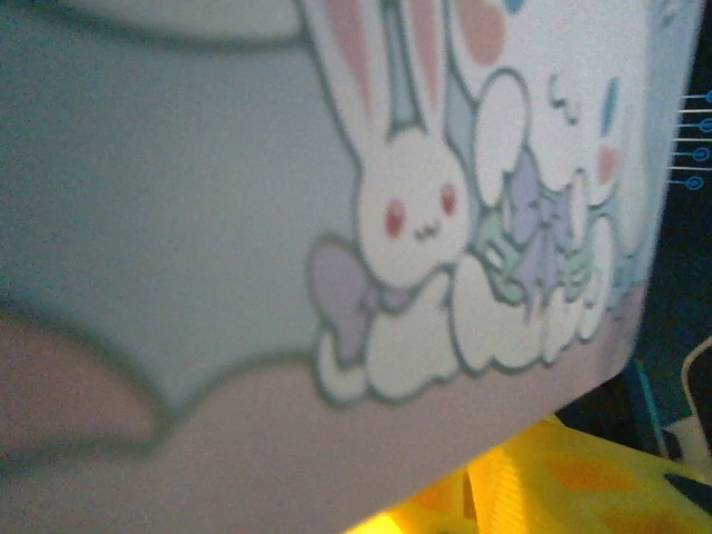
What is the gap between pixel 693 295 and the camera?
0.549m

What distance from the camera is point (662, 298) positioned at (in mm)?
568

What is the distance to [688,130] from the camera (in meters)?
0.559

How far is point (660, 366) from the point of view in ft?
1.858

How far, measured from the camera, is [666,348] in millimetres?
563

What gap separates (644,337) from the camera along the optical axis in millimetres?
578

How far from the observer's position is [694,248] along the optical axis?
55.0 centimetres

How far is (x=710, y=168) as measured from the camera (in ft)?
1.785

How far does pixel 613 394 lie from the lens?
0.421 feet
